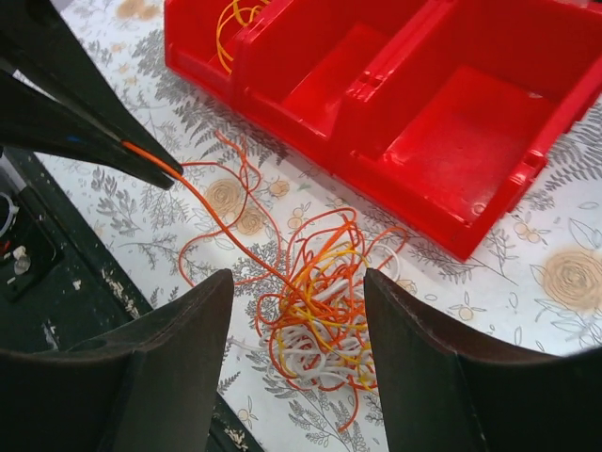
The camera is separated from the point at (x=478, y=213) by 28cm.
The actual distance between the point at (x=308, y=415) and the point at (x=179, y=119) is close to 32cm.
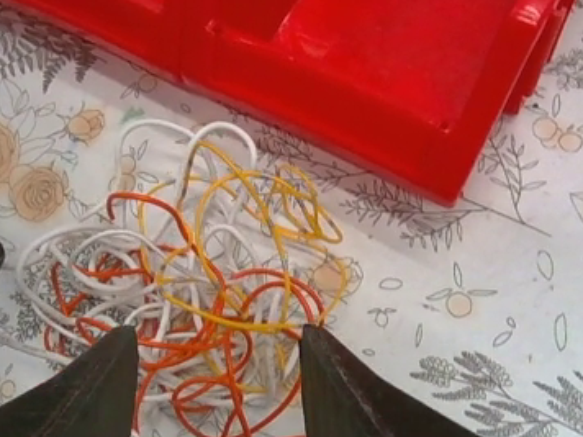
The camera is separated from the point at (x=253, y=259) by 26cm.
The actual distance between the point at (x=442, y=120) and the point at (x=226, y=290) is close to 10cm.
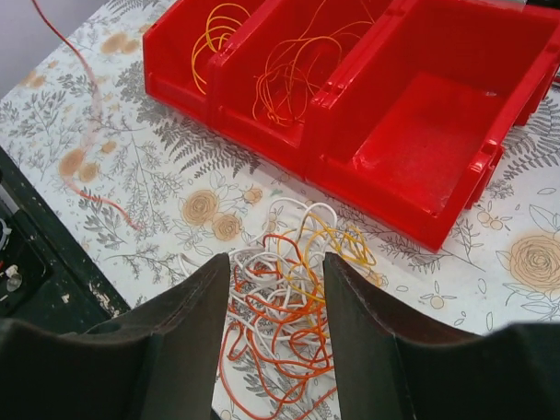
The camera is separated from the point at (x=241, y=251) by 33cm.
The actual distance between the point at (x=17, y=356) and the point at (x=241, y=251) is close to 29cm.
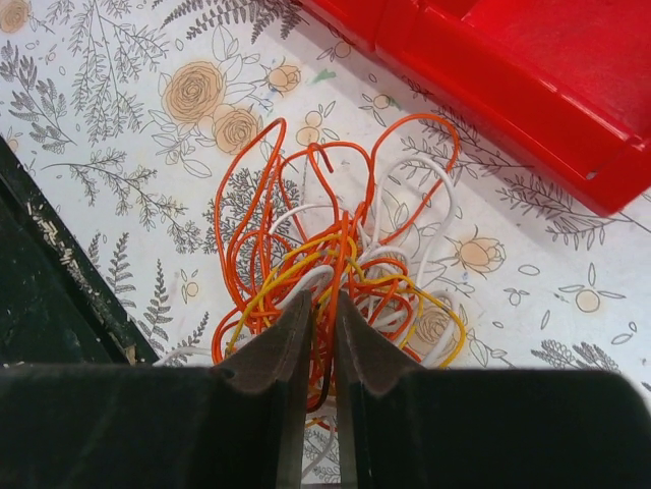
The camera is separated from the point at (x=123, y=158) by 24cm.
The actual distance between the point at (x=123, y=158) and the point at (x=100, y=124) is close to 3cm.
